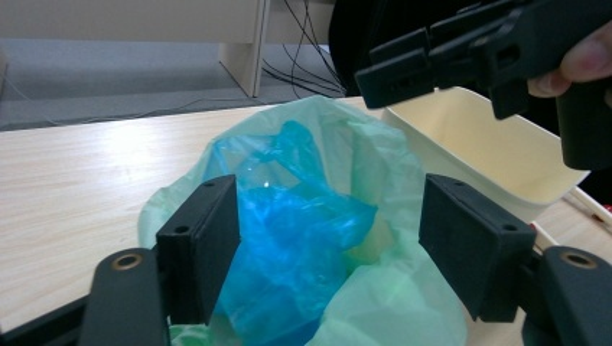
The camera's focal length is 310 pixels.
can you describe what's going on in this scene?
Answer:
a crumpled blue plastic bag sits inside a pale green one, between two black gripper jaws. there's a light wood surface around them, a cream container on the right, and a hand holding a black device at the top right. grey flooring and some loose cables show in the background.
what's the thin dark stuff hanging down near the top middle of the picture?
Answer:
some black cables
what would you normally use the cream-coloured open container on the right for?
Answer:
it's normally used for holding or storing things, or collecting rubbish.
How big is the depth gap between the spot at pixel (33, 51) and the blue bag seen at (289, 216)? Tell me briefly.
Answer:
Roughly 1553 millimeters farther from the camera.
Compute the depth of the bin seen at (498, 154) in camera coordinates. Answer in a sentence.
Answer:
That's 351 millimeters.
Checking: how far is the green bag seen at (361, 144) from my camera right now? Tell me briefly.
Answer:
About 204 millimeters.
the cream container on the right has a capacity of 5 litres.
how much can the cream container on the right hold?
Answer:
5 litres
